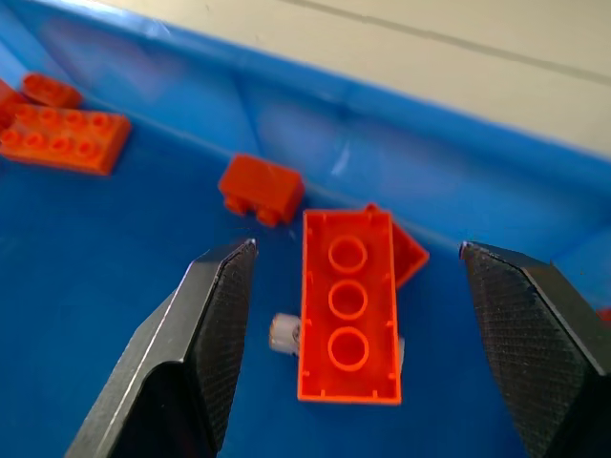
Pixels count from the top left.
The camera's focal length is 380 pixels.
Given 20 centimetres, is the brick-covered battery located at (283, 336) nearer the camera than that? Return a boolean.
true
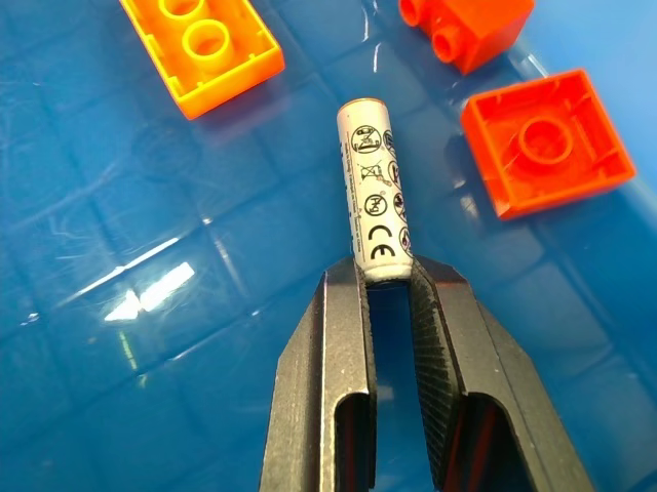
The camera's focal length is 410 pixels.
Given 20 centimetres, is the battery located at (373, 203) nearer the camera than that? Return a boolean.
true
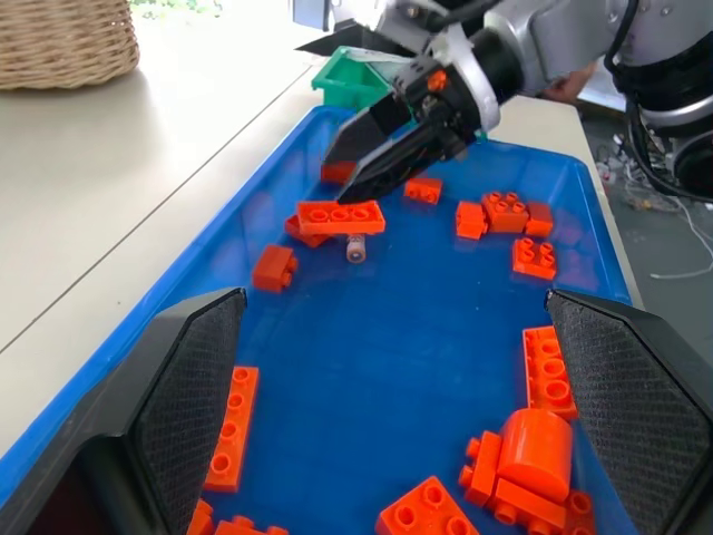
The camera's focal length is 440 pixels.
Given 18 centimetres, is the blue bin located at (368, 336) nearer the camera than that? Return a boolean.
false
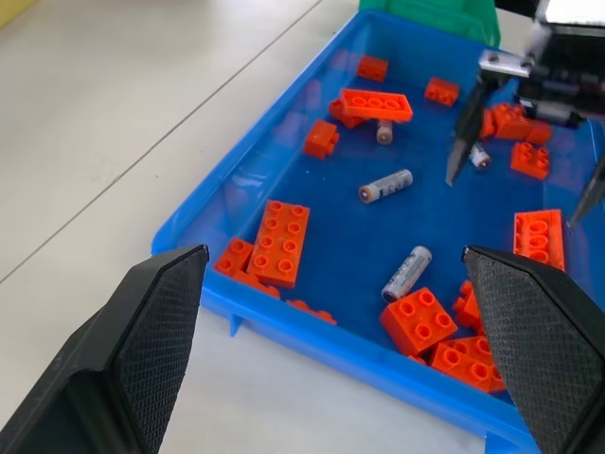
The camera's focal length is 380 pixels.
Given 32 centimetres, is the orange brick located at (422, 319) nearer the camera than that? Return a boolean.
true
